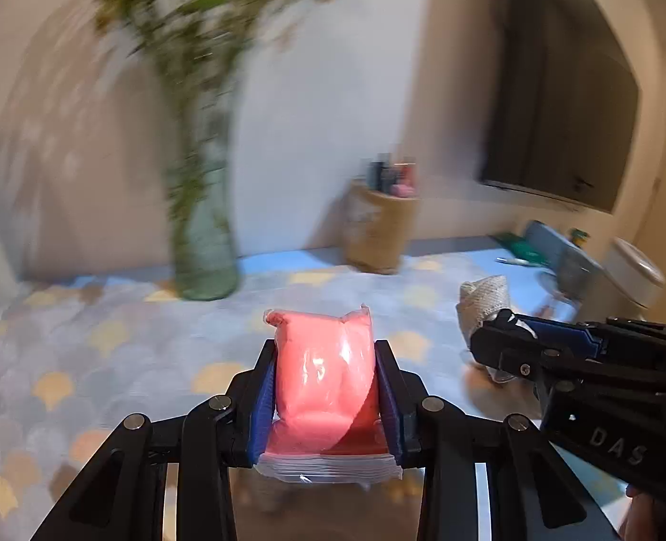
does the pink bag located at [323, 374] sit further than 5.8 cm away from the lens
Yes.
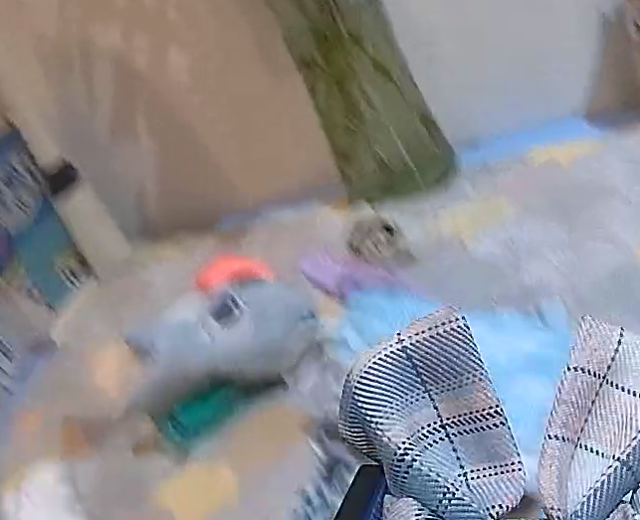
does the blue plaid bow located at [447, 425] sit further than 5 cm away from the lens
Yes.
